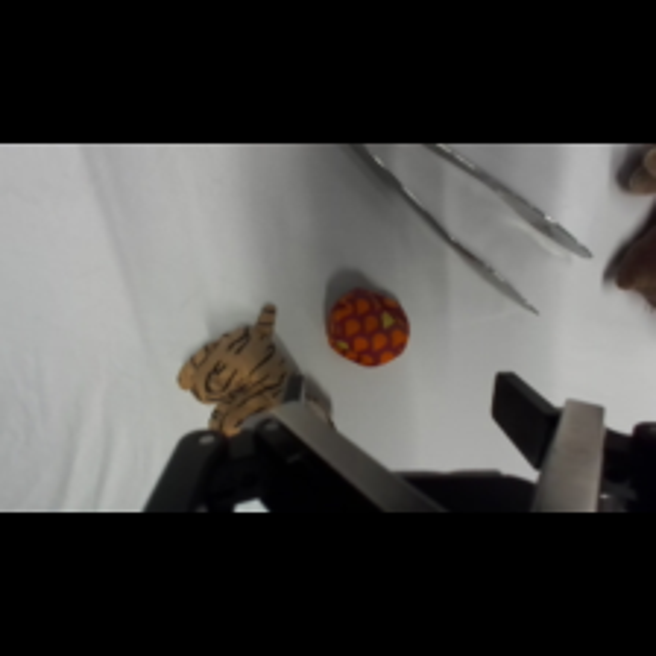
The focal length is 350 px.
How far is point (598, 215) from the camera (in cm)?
28.5
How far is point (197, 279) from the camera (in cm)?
29.8
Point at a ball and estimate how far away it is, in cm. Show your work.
Pixel: (367, 326)
Edge pixels: (326, 326), (408, 326)
Apparent size = 408 - 326 = 82 px
Real size ≈ 6.5 cm
Distance from the camera = focal length × real size / apparent size = 350 × 6.5 / 82 = 27.7 cm
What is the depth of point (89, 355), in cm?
31.7
